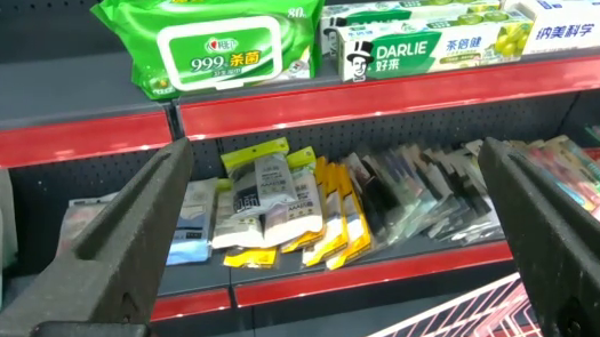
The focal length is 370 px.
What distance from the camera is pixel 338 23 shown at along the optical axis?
1.496 feet

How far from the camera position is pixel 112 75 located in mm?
462

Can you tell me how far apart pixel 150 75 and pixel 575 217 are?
39.6cm

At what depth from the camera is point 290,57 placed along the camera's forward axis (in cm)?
41.3

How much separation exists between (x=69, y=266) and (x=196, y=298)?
786 millimetres

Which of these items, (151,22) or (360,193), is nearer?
(151,22)

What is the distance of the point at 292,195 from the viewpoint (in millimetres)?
747

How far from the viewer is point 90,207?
2.693 ft

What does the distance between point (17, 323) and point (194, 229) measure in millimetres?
715

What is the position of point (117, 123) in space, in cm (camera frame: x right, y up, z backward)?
(-20.1, 4.9, -41.5)

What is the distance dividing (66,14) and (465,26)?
593 mm

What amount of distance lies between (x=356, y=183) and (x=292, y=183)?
0.156m

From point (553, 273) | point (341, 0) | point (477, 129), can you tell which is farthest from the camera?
point (477, 129)

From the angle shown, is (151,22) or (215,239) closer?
(151,22)

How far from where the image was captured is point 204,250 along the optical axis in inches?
29.65

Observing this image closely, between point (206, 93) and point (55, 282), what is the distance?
0.368 meters

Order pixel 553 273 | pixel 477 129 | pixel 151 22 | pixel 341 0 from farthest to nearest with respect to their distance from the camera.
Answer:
pixel 477 129
pixel 341 0
pixel 151 22
pixel 553 273

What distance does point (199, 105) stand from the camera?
42.4cm

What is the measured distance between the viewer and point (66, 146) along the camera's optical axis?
0.419 meters

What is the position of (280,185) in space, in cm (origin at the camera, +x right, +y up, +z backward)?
(-3.8, -3.5, -76.5)

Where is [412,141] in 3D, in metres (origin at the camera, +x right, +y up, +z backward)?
(0.285, 0.069, -0.946)

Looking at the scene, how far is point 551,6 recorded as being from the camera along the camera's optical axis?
47.7 centimetres
